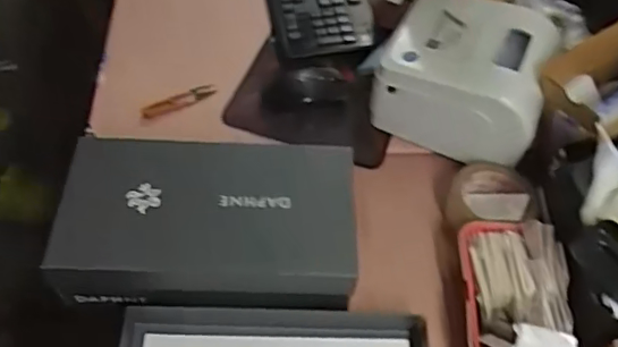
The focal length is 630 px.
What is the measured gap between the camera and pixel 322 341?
2.160 feet

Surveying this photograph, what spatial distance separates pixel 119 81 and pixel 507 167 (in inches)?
32.19

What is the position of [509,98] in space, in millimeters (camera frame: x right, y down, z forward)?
(222, -83, 700)

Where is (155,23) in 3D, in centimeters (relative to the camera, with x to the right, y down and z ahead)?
(-30.1, -29.6, 124.4)

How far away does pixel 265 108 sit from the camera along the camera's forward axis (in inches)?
32.20

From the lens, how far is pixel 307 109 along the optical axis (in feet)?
2.69

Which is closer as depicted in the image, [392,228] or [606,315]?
[606,315]

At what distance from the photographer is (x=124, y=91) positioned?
1251 millimetres

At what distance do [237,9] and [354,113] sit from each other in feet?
1.24

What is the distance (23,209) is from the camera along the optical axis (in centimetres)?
139.7

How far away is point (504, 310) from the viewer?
64.2cm

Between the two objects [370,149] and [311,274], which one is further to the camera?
[370,149]

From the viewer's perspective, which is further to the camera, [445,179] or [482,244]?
[445,179]

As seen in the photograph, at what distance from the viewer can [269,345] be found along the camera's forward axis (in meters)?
0.66

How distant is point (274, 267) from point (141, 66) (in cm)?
78.7

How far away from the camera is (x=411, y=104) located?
0.76 metres

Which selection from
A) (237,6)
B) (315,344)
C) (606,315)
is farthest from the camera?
(237,6)

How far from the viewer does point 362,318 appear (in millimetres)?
642

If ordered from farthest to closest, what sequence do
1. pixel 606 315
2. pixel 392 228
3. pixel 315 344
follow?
1. pixel 392 228
2. pixel 315 344
3. pixel 606 315

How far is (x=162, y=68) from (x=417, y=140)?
638 mm

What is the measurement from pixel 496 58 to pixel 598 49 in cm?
11.4

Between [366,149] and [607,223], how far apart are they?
30.6cm

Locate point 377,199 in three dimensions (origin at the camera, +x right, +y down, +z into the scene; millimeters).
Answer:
(83, 31, 779)
